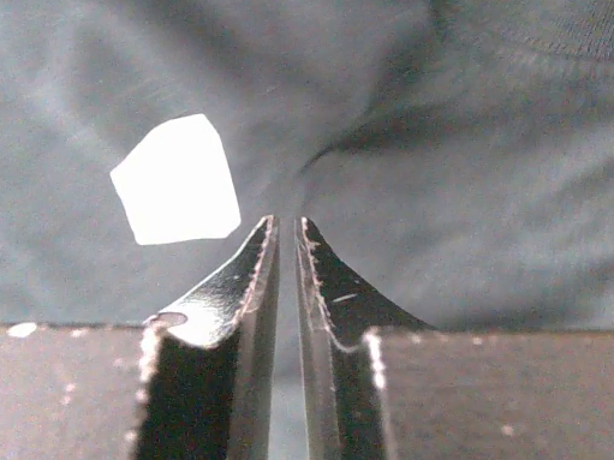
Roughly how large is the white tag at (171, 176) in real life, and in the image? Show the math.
Physical size ≈ 5.7 cm
Opposite edges: (155, 128), (192, 240)
Size in pixels = √((192 − 155)² + (240 − 128)²) = 118 px
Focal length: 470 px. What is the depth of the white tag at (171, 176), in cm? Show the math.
Depth = focal length × physical size ÷ size in pixels = 470 × 5.7 ÷ 118 = 22.7 cm
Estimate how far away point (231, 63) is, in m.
0.201
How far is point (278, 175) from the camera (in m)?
0.207
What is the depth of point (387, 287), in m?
0.204
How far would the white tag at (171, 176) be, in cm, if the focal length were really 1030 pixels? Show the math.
Depth = focal length × physical size ÷ size in pixels = 1030 × 5.7 ÷ 118 = 49.8 cm
